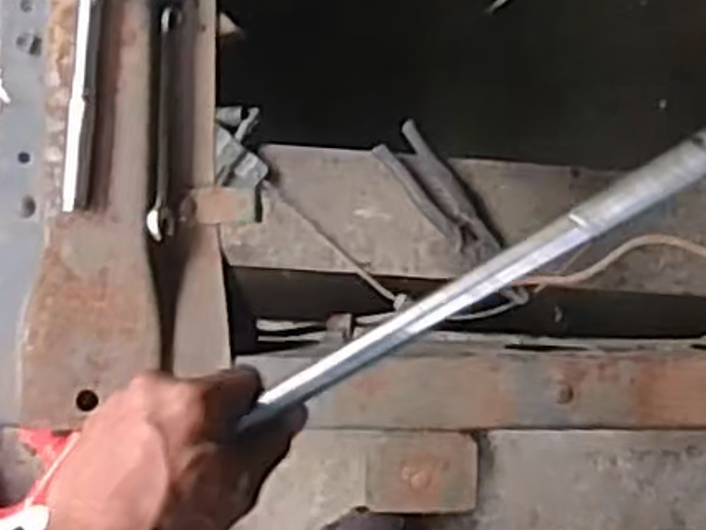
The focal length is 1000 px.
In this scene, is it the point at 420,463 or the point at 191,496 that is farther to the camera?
the point at 420,463

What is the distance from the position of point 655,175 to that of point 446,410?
0.230 meters

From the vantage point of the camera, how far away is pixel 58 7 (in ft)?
2.170

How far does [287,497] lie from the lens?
130.9 cm

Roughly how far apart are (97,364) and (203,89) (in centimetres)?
19.4

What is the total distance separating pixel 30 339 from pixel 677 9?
3.487 feet

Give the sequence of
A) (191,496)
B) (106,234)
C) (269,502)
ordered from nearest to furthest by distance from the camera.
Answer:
1. (191,496)
2. (106,234)
3. (269,502)

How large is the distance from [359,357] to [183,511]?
115mm

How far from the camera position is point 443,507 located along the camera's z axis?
0.666 metres

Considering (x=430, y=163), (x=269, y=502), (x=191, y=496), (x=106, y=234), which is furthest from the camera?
(x=269, y=502)

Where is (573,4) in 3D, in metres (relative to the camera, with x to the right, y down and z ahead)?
(0.312, -0.369, 1.380)

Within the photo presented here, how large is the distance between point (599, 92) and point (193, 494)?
108.4 cm

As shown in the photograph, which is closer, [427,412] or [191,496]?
[191,496]

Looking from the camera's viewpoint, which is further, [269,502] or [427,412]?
[269,502]

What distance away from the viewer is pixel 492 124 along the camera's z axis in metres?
1.386

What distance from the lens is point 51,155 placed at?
0.664 m

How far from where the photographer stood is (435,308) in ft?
1.713

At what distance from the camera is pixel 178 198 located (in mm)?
685

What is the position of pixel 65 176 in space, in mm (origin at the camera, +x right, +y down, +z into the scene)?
(-182, -57, 648)

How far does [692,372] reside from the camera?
25.72 inches

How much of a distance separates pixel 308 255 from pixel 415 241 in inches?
4.42

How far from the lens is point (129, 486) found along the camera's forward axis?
18.32 inches

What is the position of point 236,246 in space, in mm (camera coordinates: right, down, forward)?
(-119, -20, 1043)
